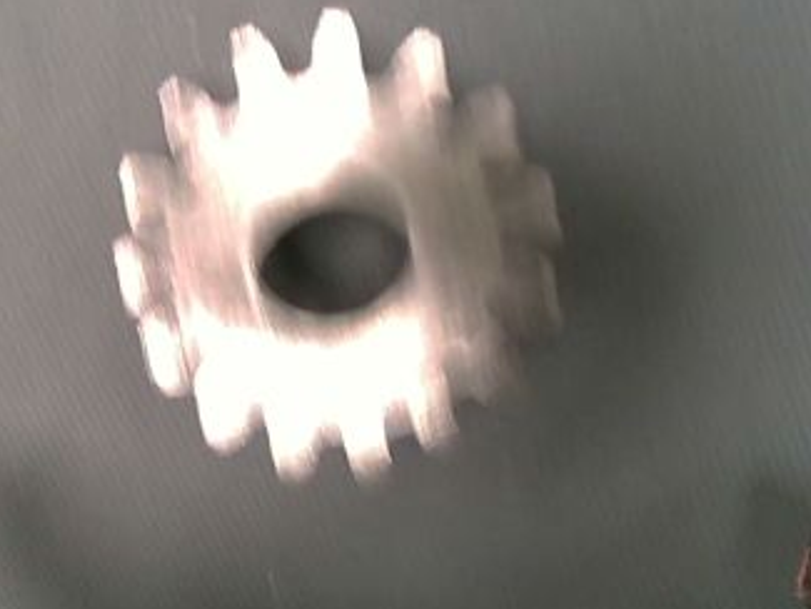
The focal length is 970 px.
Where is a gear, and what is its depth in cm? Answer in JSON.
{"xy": [318, 143], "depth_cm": 10.0}
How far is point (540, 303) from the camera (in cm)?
10.7
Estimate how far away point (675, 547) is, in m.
0.12
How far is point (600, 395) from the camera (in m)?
0.12
